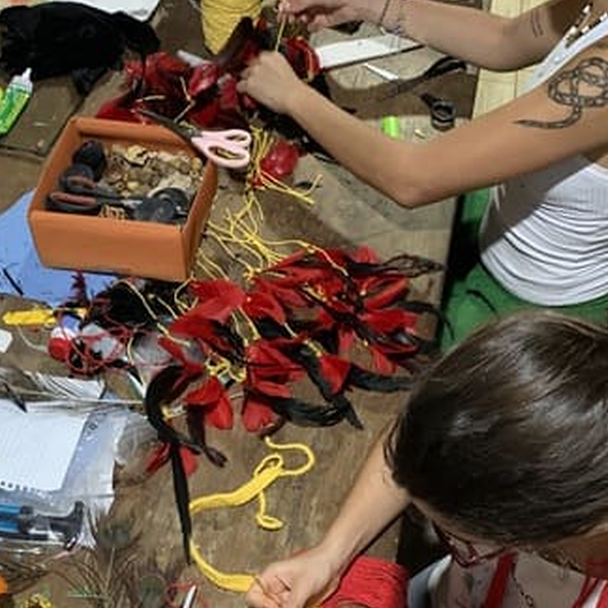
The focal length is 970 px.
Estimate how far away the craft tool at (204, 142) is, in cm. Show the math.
Opposite edges: (142, 117), (252, 144)
Physical size across the view ≈ 18.4 cm
Size in pixels = √((252 − 142)² + (144 − 117)²) = 113 px
Depth = focal length × physical size ÷ size in pixels = 970 × 18.4 ÷ 113 = 157.9 cm
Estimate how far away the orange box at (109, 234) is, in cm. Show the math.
Opposite edges: (31, 200), (213, 199)
Physical size across the view ≈ 27.1 cm
Size in pixels = √((213 − 31)² + (200 − 199)²) = 182 px
Depth = focal length × physical size ÷ size in pixels = 970 × 27.1 ÷ 182 = 144.4 cm
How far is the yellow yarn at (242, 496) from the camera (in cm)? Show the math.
Opposite edges: (299, 442), (220, 590)
Physical size across the view ≈ 21.5 cm
Size in pixels = √((299 − 220)² + (590 − 442)²) = 168 px
Depth = focal length × physical size ÷ size in pixels = 970 × 21.5 ÷ 168 = 124.1 cm
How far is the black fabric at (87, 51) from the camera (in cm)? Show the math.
Opposite edges: (0, 24), (159, 49)
Physical size across the view ≈ 30.7 cm
Size in pixels = √((159 − 0)² + (49 − 24)²) = 161 px
Depth = focal length × physical size ÷ size in pixels = 970 × 30.7 ÷ 161 = 185.0 cm
